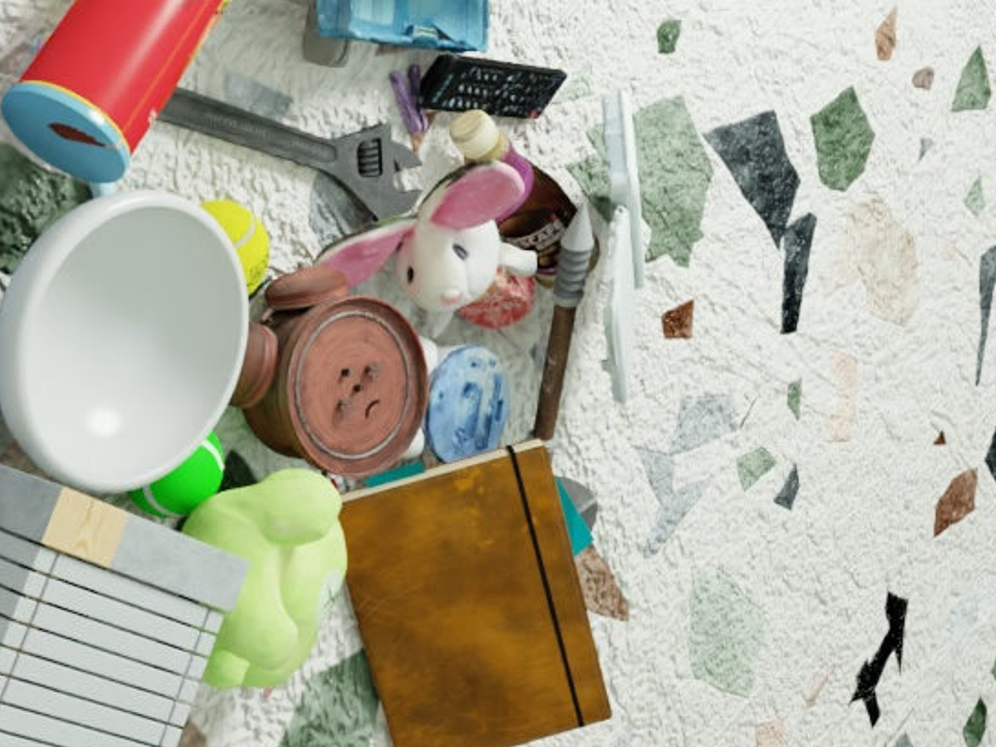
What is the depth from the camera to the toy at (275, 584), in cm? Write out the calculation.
Opposite edges: (275, 471), (275, 687)
Real span parallel to the image plane: about 13.6 cm
Span in pixels = 687 - 471 = 216 px
Focal length: about 1680 px
Depth = focal length * real span / span in pixels = 1680 * 13.6 / 216 = 105.8 cm
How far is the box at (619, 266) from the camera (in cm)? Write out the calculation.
Opposite edges: (621, 93), (625, 403)
Real span parallel to the image plane: about 23.3 cm
Span in pixels = sqrt((625 - 621)^2 + (403 - 93)^2) = 310 px
Depth = focal length * real span / span in pixels = 1680 * 23.3 / 310 = 126.3 cm
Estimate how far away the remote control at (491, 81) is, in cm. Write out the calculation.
Opposite edges: (420, 79), (555, 94)
Real span parallel to the image plane: about 10.1 cm
Span in pixels = sqrt((555 - 420)^2 + (94 - 79)^2) = 136 px
Depth = focal length * real span / span in pixels = 1680 * 10.1 / 136 = 124.8 cm
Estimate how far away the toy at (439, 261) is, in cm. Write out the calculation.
Opposite edges: (346, 281), (521, 175)
Real span parallel to the image plane: about 14.6 cm
Span in pixels = sqrt((521 - 346)^2 + (281 - 175)^2) = 205 px
Depth = focal length * real span / span in pixels = 1680 * 14.6 / 205 = 119.6 cm
